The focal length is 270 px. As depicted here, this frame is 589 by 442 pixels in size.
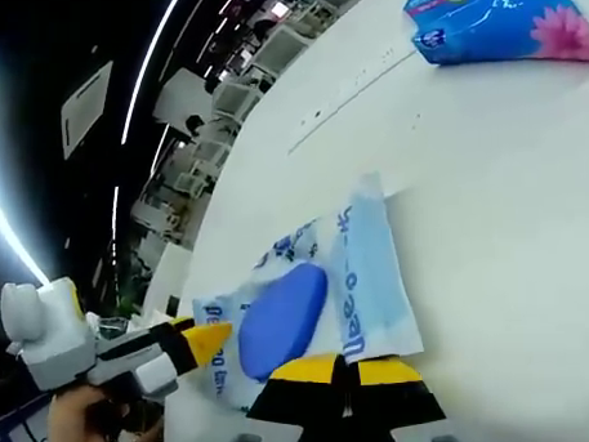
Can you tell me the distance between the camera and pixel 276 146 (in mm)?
448

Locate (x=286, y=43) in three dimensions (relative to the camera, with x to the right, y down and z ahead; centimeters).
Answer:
(-13.6, -154.0, 201.4)

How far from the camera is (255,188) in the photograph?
0.433 m

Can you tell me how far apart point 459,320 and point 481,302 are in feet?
0.042

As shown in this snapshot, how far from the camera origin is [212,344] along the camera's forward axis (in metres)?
0.214

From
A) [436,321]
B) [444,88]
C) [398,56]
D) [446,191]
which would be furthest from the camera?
[398,56]

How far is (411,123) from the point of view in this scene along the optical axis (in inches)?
7.26

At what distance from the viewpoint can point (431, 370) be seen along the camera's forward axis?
9.8cm

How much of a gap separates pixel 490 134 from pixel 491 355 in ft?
0.389

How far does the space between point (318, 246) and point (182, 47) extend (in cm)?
561.5

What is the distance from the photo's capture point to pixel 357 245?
14.1cm

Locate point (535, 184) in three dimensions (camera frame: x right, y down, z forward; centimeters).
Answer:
(10.9, -1.9, 8.8)

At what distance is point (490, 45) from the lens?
0.113 metres

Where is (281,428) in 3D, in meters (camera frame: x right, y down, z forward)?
(-0.006, 0.056, 0.059)

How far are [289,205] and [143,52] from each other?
468.8 centimetres

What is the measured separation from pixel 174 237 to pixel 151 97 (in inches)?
111.56

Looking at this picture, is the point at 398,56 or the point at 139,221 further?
the point at 139,221

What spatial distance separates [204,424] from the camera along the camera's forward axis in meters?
0.266

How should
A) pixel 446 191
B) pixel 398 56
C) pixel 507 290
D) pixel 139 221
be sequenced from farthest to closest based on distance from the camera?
1. pixel 139 221
2. pixel 398 56
3. pixel 446 191
4. pixel 507 290

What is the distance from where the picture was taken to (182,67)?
440.5cm

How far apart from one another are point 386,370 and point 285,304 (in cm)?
10.5

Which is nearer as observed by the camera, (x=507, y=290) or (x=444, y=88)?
(x=507, y=290)

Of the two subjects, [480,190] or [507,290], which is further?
[480,190]
